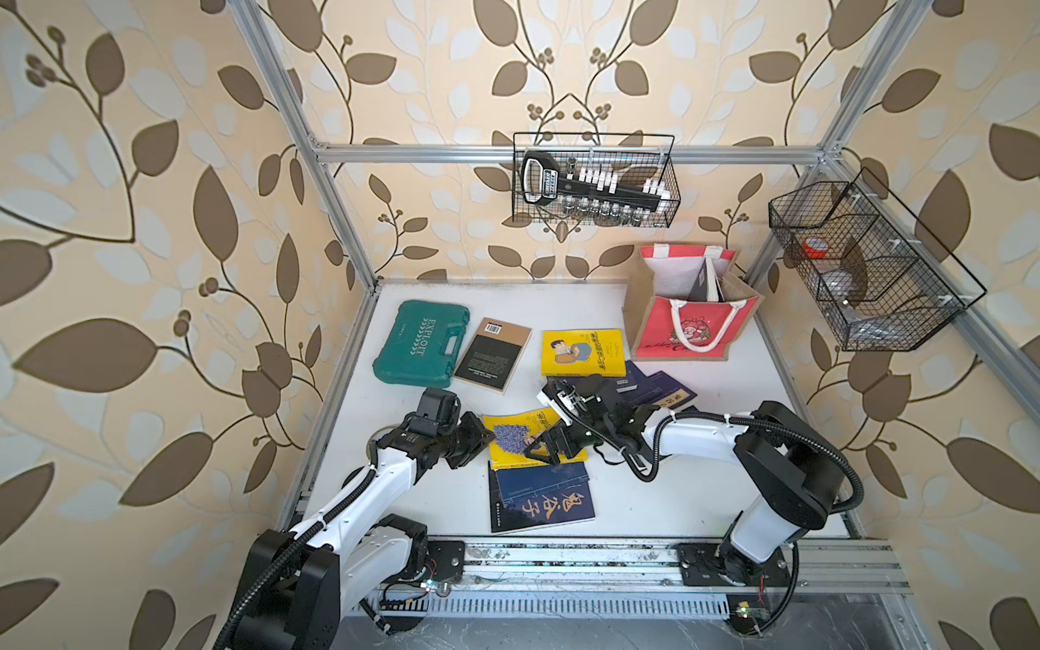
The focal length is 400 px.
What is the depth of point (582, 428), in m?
0.669
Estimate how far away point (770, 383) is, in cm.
101.4
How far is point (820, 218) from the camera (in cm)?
88.3
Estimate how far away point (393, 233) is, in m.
1.129
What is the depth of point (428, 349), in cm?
100.7
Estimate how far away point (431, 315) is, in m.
1.077
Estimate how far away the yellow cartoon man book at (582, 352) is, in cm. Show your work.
Opposite edges: (541, 352), (624, 352)
Physical size ≈ 21.3 cm
Size in pixels = 624 - 541 = 83 px
Depth = focal length * physical size / size in pixels = 400 * 21.3 / 83 = 102.7 cm
